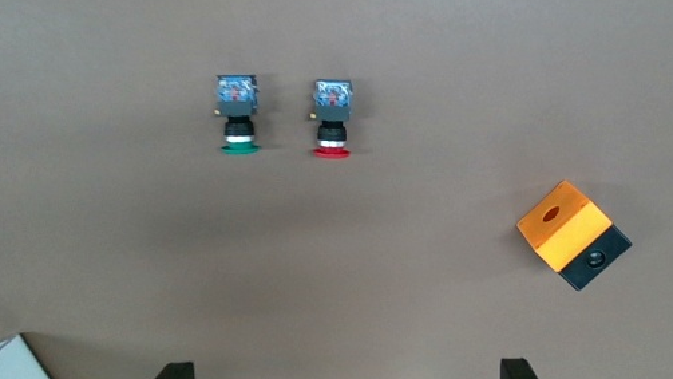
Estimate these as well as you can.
(1) Would the gripper be moving away from the green button near column 237, row 111 if it traveled left?
Solution: no
(2) the move from the green button near column 237, row 111 to the red button near column 333, row 114 in camera left/right, up/down, forward/back?
Solution: right by 95 millimeters / down by 3 millimeters / forward by 2 millimeters
